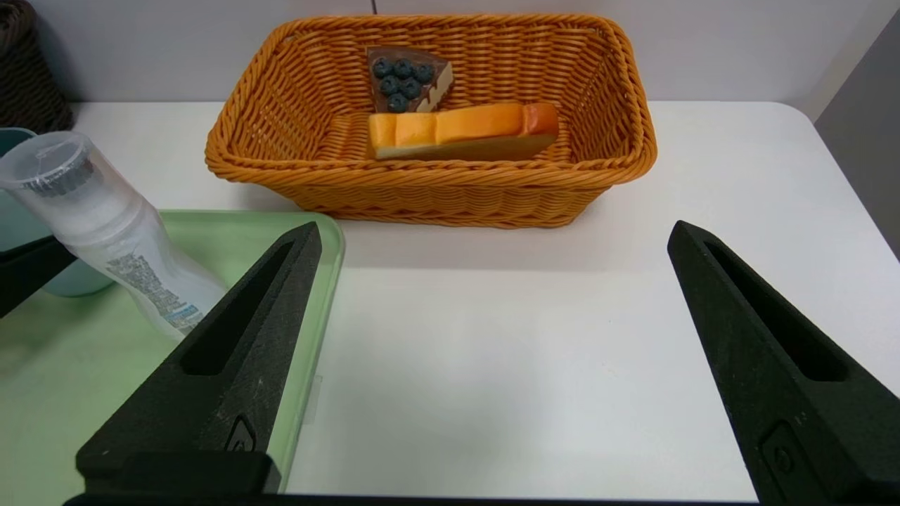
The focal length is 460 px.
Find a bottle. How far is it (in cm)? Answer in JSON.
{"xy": [60, 178], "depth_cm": 19.6}
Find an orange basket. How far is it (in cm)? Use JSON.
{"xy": [285, 145], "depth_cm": 37.5}
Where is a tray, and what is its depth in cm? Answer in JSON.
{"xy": [82, 348], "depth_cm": 31.4}
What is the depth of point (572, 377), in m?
0.288
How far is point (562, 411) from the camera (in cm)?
27.5
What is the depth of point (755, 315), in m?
0.082
